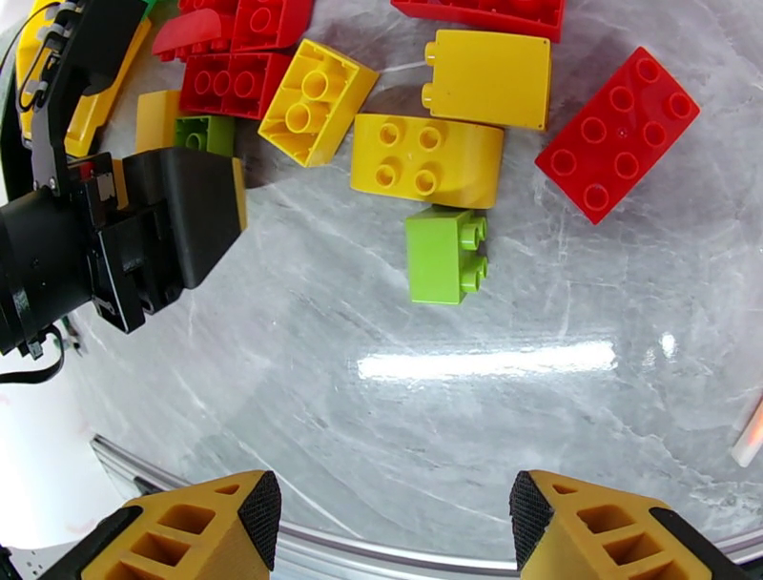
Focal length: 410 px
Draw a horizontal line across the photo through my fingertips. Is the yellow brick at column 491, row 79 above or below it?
Above
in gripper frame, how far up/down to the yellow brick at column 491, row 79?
9.4 cm up
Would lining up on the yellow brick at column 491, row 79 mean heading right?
Yes
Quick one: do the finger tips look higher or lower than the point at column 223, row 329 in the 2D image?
Lower
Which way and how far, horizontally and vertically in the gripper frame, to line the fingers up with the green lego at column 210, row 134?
9.5 cm left, 7.5 cm up
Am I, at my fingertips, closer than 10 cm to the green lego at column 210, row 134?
No
